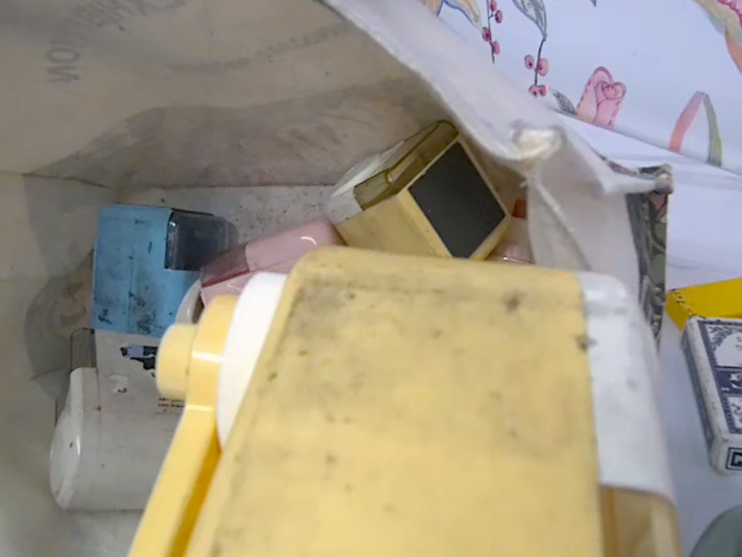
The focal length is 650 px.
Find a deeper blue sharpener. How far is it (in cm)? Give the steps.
Position in the image: (156, 246)
Edges: (153, 336), (168, 208)
Span in pixels = √((168 − 153)² + (336 − 208)²) = 129 px
True span ≈ 6.6 cm
Distance = focal length × true span ÷ span in pixels = 650 × 6.6 ÷ 129 = 33.3 cm
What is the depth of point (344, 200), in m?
0.306
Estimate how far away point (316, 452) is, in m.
0.087
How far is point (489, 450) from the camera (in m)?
0.087
